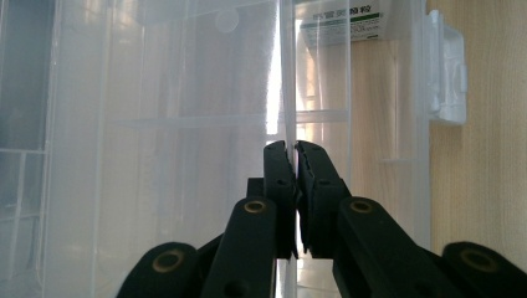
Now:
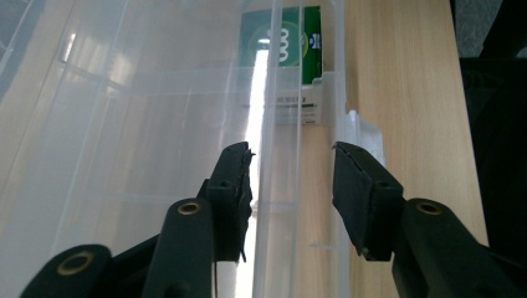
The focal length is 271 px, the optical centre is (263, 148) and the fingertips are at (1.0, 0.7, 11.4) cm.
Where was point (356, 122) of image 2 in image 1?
[438, 23]
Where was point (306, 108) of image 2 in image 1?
[369, 20]
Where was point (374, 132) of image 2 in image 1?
[453, 37]
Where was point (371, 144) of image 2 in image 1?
[449, 52]
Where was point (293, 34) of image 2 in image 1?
out of view
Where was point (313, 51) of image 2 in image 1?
out of view
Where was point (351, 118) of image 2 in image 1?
[432, 19]
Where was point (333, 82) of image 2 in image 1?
out of view
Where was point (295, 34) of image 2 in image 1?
out of view
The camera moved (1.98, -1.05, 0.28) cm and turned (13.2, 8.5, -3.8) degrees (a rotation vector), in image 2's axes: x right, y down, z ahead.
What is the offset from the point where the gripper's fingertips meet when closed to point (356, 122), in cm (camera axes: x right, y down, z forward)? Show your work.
Match in image 1: (438, 23)
Lens distortion: small, but the shift is too small to rely on once the turn is undone
Depth: about 18.2 cm
Right of the camera = (x - centre x) * depth / focal length = (356 - 263) * 18.2 / 271 = 6.2 cm
Down from the camera = (y - centre y) * depth / focal length = (122 - 148) * 18.2 / 271 = -1.7 cm
From the fingertips = (right, down, depth) - fingertips = (6.2, -1.7, 18.2) - (1.0, 0.7, 11.4) = (5.2, -2.4, 6.8) cm
Between the fingers? no
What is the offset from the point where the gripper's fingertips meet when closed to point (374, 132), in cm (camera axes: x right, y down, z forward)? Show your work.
Match in image 1: (453, 37)
Lens distortion: small, but the shift is too small to rely on once the turn is undone
Depth: about 21.9 cm
Right of the camera = (x - centre x) * depth / focal length = (374 - 263) * 21.9 / 271 = 9.0 cm
Down from the camera = (y - centre y) * depth / focal length = (132 - 148) * 21.9 / 271 = -1.3 cm
From the fingertips = (right, down, depth) - fingertips = (9.0, -1.3, 21.9) - (1.0, 0.7, 11.4) = (8.0, -2.0, 10.5) cm
Between the fingers? no
